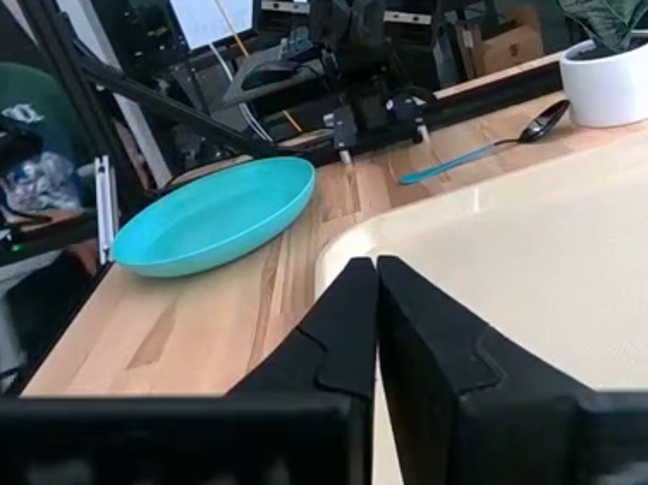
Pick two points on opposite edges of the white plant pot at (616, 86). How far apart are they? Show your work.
Real span: about 7.2 cm
Opposite edges: (611, 56), (625, 125)
Span in the image = sqrt((625 - 611)^2 + (125 - 56)^2) = 70 px
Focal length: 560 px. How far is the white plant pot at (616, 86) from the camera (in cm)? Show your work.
Distance = focal length * real span / span in the image = 560 * 7.2 / 70 = 57.6 cm
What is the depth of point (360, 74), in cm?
73.0
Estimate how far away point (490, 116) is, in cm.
71.6
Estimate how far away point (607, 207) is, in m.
0.43
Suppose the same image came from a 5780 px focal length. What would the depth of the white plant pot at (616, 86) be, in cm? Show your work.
Distance = focal length * real span / span in the image = 5780 * 7.2 / 70 = 594.5 cm
